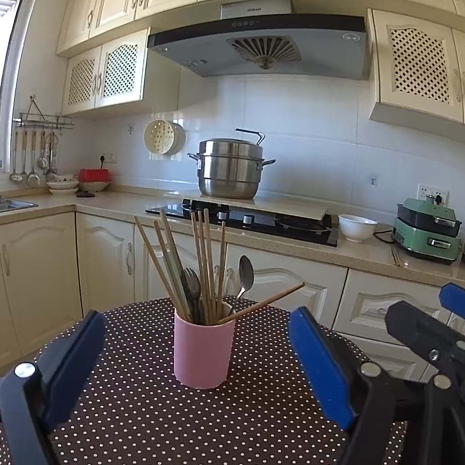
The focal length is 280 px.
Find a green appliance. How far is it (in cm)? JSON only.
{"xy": [426, 227], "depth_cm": 68.8}
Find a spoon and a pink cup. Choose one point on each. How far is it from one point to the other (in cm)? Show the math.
Spoon: at (16, 178), depth ≈ 143.7 cm
Pink cup: at (202, 350), depth ≈ 33.4 cm
Offset across the image ≈ 123.1 cm
Depth offset = 143.7 - 33.4 = 110.3 cm
Straight-line distance = sqrt(offset across the image^2 + depth offset^2) = sqrt(123.1^2 + 110.3^2) = 165.3 cm
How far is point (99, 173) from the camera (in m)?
1.79
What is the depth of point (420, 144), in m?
0.93
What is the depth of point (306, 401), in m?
0.33
